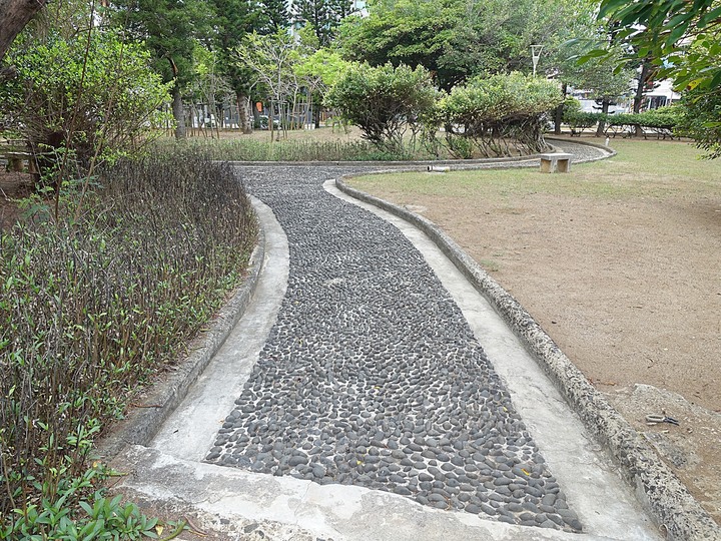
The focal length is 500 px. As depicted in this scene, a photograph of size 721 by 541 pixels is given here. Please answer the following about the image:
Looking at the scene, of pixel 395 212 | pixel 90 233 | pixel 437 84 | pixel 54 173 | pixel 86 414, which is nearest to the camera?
pixel 86 414

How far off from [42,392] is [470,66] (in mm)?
21179

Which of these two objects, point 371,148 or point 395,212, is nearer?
point 395,212

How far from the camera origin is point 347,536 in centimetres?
148

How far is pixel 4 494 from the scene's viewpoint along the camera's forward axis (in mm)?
1474

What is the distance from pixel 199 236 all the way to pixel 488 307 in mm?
2275

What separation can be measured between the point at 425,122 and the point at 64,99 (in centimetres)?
909

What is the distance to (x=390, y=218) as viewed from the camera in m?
6.70

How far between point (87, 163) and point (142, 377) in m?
4.95

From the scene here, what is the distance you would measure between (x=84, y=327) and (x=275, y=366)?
1021 millimetres

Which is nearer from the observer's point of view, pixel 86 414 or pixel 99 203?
pixel 86 414

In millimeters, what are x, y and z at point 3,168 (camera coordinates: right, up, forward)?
(-6314, 1798, 8758)

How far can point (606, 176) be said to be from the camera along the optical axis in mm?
10398

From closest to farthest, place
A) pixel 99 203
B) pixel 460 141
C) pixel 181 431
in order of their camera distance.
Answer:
pixel 181 431 → pixel 99 203 → pixel 460 141

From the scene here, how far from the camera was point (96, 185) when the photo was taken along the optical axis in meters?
4.85

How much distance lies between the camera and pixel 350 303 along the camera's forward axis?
3.71 m

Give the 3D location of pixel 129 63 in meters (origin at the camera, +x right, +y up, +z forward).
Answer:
(-2.74, 2.45, 5.88)

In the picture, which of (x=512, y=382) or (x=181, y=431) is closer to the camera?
(x=181, y=431)

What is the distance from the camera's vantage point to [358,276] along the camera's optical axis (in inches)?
171

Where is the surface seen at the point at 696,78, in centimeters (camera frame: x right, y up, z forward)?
(124, 71, 183)

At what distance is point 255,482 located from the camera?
5.61 ft

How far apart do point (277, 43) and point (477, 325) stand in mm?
20426

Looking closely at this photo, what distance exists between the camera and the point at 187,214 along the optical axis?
4234mm
